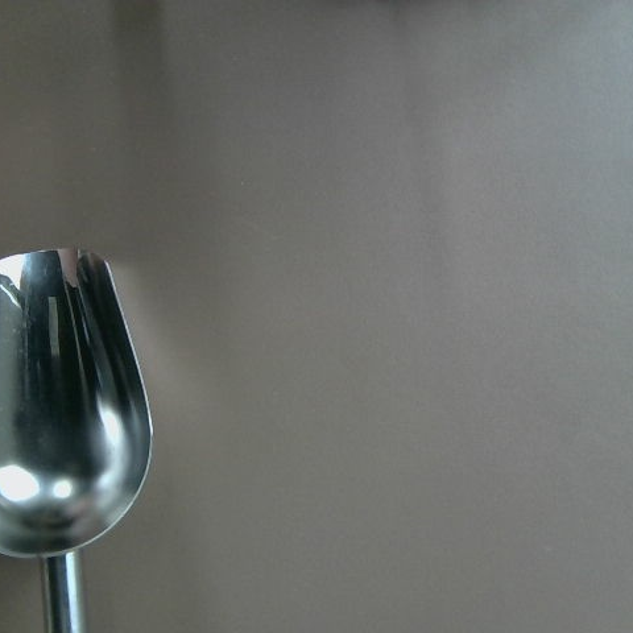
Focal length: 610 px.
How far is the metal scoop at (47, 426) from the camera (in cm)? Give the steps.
Real size ≈ 14.8 cm
Edge pixels: (32, 555), (68, 249)
Apparent size = sqrt((68 - 32)^2 + (555 - 249)^2) = 308 px
Depth = focal length * real size / apparent size = 610 * 14.8 / 308 = 29.3 cm
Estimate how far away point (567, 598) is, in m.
0.341
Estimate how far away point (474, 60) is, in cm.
34.1
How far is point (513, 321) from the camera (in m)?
0.341
